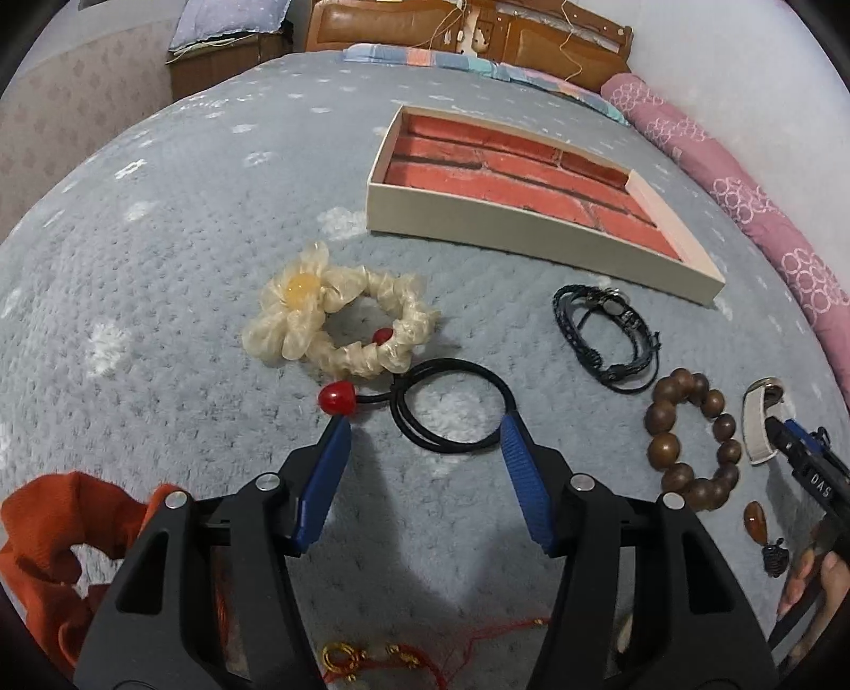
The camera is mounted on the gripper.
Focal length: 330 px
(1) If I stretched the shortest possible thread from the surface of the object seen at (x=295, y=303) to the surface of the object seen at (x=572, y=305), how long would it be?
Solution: Approx. 8 cm.
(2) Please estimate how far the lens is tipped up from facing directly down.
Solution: Approx. 37°.
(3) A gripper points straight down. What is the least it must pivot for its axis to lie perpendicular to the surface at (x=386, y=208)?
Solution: Approx. 88°.
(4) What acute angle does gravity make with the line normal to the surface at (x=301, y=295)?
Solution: Approx. 24°.
